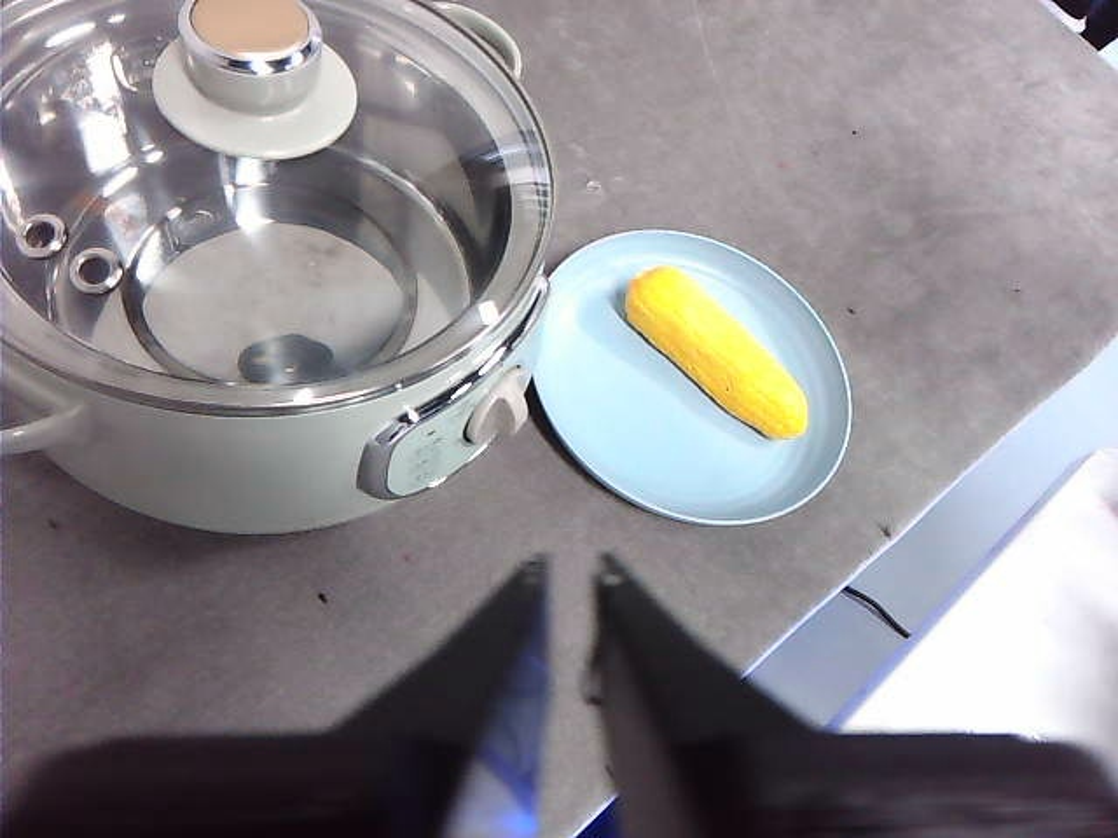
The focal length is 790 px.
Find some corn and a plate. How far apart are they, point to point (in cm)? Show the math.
Corn: pixel (669, 306), depth ≈ 46.7 cm
Plate: pixel (647, 432), depth ≈ 45.5 cm
Offset across the image ≈ 7.6 cm
Depth offset = 46.7 - 45.5 = 1.2 cm
Straight-line distance = √(offset across the image² + depth offset²) = √(7.6² + 1.2²) = 7.7 cm
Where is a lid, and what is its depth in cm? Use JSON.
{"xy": [196, 269], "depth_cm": 39.6}
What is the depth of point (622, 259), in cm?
49.9
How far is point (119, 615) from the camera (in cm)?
35.4
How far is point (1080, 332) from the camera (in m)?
0.585
